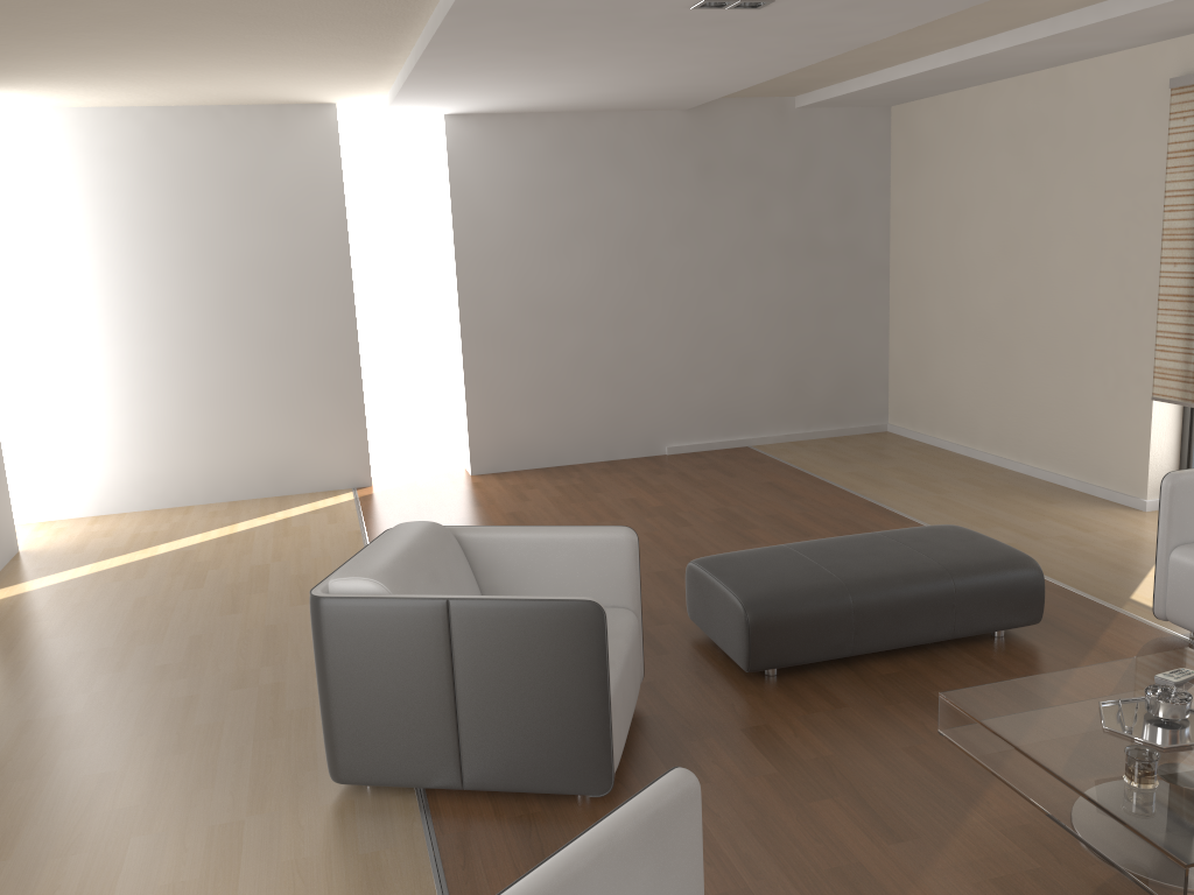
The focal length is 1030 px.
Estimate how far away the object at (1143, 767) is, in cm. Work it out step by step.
Edges: (1140, 745), (1140, 790)
Physical size ≈ 10.8 cm
Size in the image = 790 − 745 = 45 px
Depth = focal length × physical size ÷ size in the image = 1030 × 10.8 ÷ 45 = 247.2 cm
